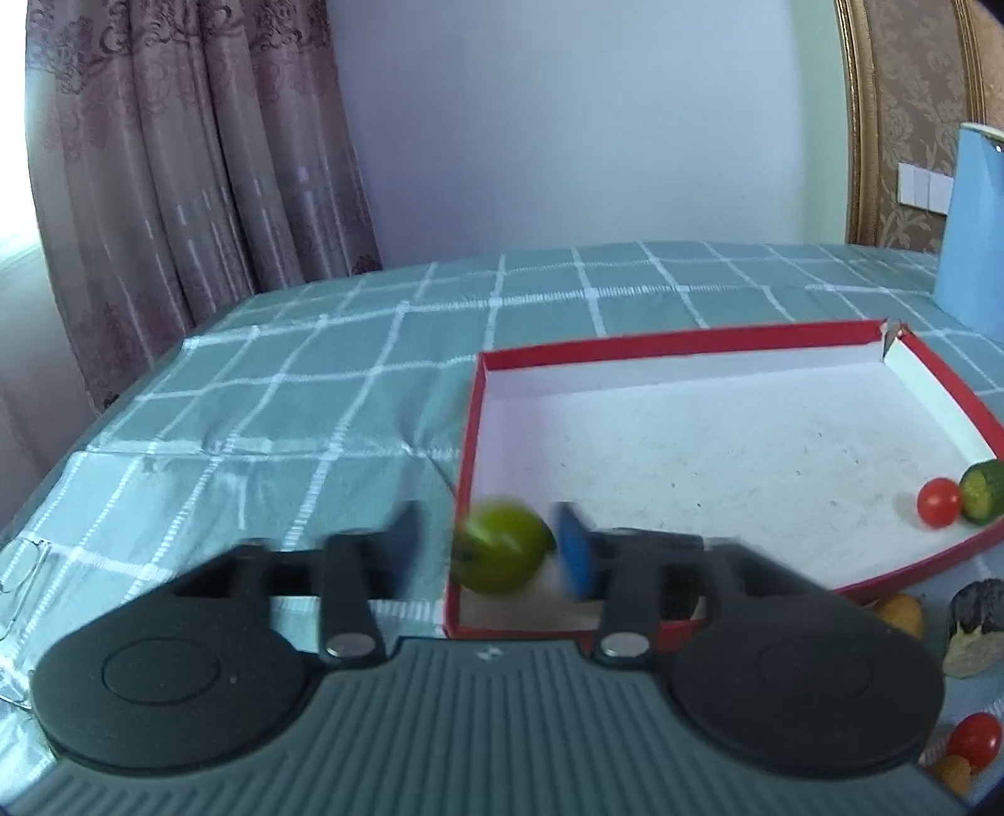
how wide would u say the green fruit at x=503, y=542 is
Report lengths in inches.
around 1 in
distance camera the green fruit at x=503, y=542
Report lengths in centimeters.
around 14 cm
